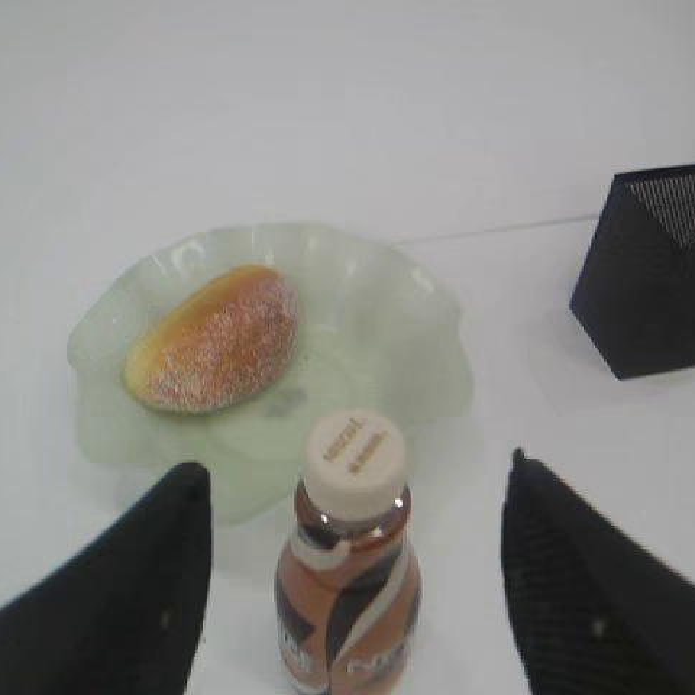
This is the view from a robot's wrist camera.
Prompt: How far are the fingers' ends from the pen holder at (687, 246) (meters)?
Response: 0.321 meters.

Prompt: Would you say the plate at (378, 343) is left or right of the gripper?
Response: Right.

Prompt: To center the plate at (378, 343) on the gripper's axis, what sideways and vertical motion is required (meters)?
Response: Right: 0.016 meters, down: 0.097 meters.

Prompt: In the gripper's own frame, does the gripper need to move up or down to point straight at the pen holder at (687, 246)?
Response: Down.

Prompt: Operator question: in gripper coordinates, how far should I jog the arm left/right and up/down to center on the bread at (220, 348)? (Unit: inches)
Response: Left: 2.8 inches, down: 3.0 inches.

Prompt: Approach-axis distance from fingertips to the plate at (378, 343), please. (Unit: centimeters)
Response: 30.7 centimeters.

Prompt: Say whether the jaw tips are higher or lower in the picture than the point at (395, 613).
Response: Higher.

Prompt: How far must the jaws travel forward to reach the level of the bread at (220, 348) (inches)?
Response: 9.9 inches.

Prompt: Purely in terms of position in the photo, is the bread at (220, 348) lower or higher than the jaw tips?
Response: Higher.

